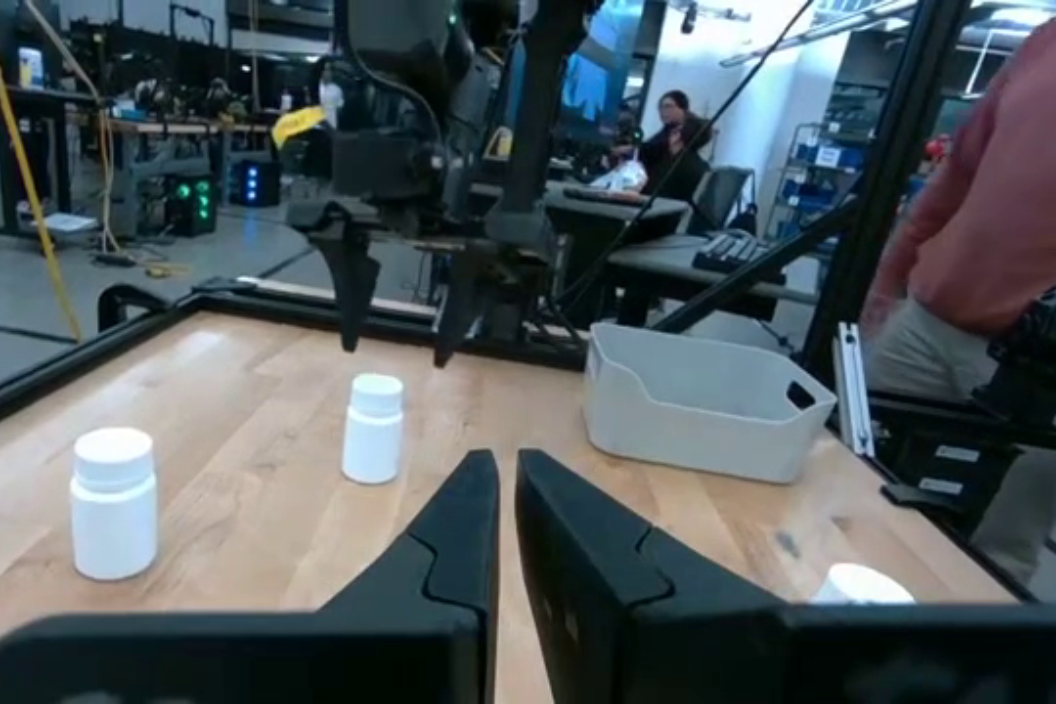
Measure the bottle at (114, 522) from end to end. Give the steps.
Physical size ≈ 7.8 cm
Edges: (114, 429), (114, 579)
Size in the image = 579 - 429 = 150 px
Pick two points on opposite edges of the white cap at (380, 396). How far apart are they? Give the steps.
Physical size ≈ 3.4 cm
Edges: (351, 396), (401, 396)
Size in the image = 401 - 351 = 50 px
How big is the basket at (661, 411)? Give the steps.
Physical size ≈ 19.2 cm
Edges: (586, 385), (823, 425)
Size in the image = √((823 - 586)² + (425 - 385)²) = 240 px
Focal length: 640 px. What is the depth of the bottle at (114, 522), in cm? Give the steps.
Depth = focal length · physical size / size in the image = 640 · 7.8 / 150 = 33.3 cm
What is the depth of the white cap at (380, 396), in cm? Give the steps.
Depth = focal length · physical size / size in the image = 640 · 3.4 / 50 = 43.5 cm
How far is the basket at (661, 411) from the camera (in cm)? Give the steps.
Depth = focal length · physical size / size in the image = 640 · 19.2 / 240 = 51.2 cm
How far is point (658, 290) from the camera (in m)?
1.141
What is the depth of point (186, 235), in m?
4.625
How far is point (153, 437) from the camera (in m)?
0.466
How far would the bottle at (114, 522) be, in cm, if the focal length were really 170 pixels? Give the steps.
Depth = focal length · physical size / size in the image = 170 · 7.8 / 150 = 8.8 cm
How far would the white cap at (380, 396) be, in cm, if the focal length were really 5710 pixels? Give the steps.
Depth = focal length · physical size / size in the image = 5710 · 3.4 / 50 = 388.3 cm
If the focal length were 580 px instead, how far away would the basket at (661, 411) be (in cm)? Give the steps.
Depth = focal length · physical size / size in the image = 580 · 19.2 / 240 = 46.4 cm
